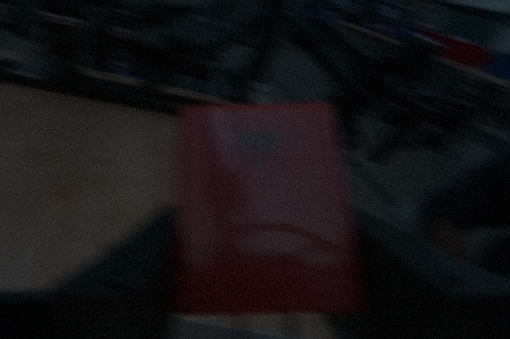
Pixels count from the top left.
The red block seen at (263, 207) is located 23 millimetres from the end effector's fingertips.
